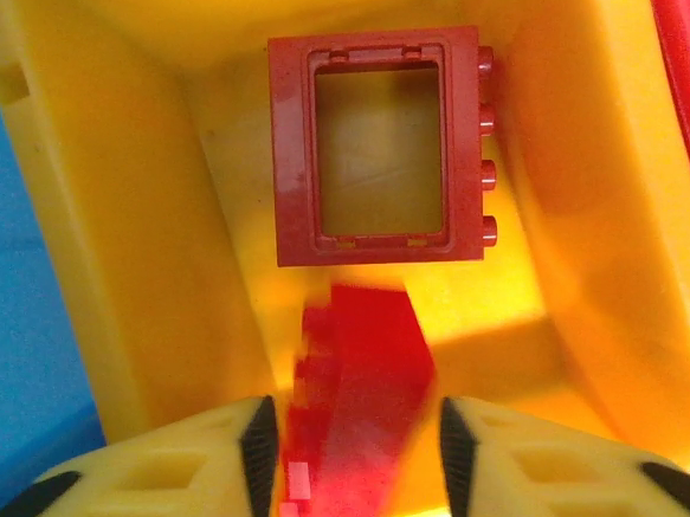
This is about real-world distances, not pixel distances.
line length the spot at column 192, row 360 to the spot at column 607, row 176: 10.2 cm.
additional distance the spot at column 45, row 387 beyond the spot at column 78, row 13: 7.0 cm.
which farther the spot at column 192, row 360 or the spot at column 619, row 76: The spot at column 192, row 360.
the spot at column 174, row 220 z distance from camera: 12.5 cm.
